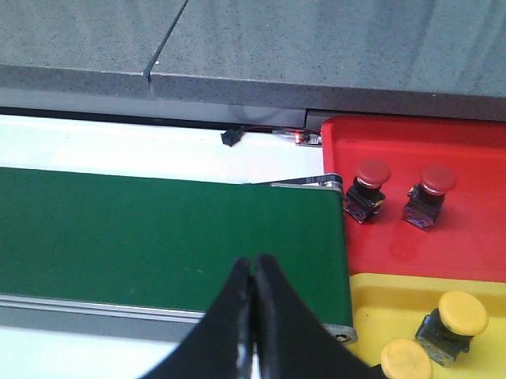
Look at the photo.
Q1. Hey, how wide's the yellow cap at <462, 312>?
A1. 3.7 cm.

Q2. Of the green conveyor belt and the yellow cap at <462, 312>, which lies nearer to the camera?
A2. The yellow cap.

